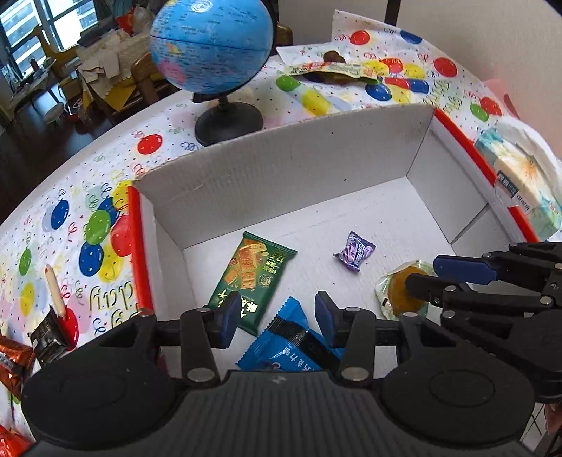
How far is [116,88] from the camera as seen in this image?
1329 mm

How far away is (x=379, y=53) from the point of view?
15.61 inches

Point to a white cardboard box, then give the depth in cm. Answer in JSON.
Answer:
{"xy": [281, 168], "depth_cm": 21.5}

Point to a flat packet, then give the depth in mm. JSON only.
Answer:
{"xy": [330, 69], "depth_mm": 372}

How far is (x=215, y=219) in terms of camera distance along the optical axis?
0.237 meters

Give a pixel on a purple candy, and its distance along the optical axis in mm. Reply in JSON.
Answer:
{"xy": [354, 252], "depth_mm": 239}

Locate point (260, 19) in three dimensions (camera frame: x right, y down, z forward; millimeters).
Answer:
(-18, -212, 196)

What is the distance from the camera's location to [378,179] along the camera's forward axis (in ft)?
0.911

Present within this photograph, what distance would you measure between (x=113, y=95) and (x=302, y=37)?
1.348 meters

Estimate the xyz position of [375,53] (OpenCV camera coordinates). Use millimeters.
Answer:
(191, -354, 400)

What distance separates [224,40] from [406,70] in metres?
0.362

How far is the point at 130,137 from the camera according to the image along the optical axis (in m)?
0.356

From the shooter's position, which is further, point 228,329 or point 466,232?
point 466,232

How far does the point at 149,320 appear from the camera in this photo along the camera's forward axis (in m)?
0.090

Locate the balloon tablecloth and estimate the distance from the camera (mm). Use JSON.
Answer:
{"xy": [87, 210], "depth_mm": 290}

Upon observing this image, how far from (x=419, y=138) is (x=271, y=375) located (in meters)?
0.268

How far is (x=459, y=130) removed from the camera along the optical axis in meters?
0.184

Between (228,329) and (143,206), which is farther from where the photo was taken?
(143,206)

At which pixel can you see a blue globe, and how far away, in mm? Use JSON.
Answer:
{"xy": [210, 46], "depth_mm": 189}

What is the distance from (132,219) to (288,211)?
0.158 metres

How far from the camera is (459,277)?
15.4 centimetres

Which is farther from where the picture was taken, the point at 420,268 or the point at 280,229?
the point at 280,229

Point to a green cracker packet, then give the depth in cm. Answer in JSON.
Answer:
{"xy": [251, 277], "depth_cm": 22.8}
